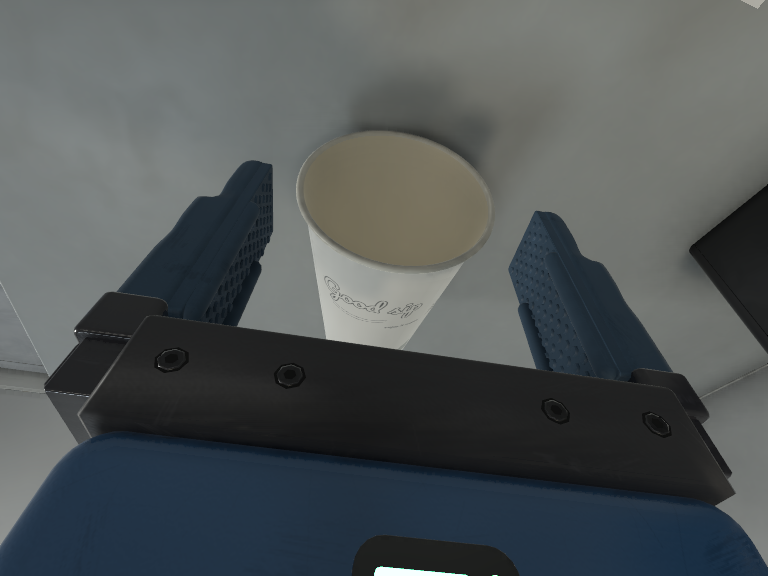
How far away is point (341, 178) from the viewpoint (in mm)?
211

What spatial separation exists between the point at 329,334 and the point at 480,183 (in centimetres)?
12.9

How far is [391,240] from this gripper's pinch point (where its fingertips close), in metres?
0.105

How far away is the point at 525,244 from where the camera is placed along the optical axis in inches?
5.87

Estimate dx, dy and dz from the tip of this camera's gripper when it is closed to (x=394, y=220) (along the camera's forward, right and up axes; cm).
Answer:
(9.3, 0.0, 1.6)

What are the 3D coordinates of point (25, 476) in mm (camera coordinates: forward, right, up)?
(1731, -1556, -818)

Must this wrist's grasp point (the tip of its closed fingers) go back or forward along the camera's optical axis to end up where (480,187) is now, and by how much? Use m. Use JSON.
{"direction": "forward", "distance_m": 0.040}

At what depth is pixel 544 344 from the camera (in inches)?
4.84

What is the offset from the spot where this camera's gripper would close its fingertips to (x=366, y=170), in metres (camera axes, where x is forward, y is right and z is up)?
(0.065, -0.016, 0.038)

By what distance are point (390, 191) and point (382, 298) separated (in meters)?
0.078

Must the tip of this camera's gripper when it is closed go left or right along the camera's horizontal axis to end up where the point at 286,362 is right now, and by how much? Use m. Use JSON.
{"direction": "left", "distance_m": 0.022}

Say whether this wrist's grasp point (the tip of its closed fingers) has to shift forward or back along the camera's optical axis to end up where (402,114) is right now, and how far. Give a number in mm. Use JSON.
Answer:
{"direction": "forward", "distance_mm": 47}

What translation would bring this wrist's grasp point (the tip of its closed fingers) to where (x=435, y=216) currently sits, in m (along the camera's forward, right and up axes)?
(0.076, 0.023, 0.015)

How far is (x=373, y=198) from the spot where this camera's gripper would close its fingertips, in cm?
8.6

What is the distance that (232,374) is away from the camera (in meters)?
0.060

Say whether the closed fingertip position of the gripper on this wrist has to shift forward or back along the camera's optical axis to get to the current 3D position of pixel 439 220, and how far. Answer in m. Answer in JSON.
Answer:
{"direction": "forward", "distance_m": 0.075}

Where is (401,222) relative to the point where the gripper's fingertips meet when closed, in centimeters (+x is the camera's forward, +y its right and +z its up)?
(9.3, 0.5, 1.4)

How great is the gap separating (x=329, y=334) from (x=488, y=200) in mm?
128

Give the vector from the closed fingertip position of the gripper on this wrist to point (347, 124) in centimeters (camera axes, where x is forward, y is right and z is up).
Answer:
(5.0, -2.4, 5.7)

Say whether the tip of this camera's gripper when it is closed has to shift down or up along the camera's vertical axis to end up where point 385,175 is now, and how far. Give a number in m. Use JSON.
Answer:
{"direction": "up", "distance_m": 0.037}
